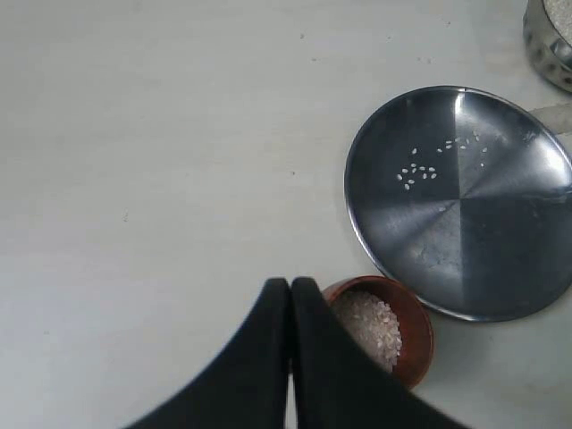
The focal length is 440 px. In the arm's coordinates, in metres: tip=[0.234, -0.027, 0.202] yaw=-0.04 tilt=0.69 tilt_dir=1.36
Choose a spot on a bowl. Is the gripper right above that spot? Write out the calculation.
Bowl: at (414, 361)
Spot straight below the gripper: (245, 329)
Gap right in the image ≈ 0.102 m
Gap up in the image ≈ -0.019 m
Image right, in the arm's axes = (cos(yaw), sin(yaw)) = (cos(-0.04), sin(-0.04)) = (0.999, -0.040)
Image up, in the arm's axes = (-sin(yaw), cos(yaw)) = (0.040, 0.999)
Move = gap right · image right + gap up · image up = 0.102 · (0.999, -0.040) + (-0.019) · (0.040, 0.999) = (0.101, -0.023) m
Target = tip + move = (0.234, -0.027) + (0.101, -0.023) = (0.335, -0.050) m
Distance to move = √(0.101² + (-0.023)²) = 0.104 m
Lined up (within 0.02 m)? 0.104 ≥ 0.02, so no
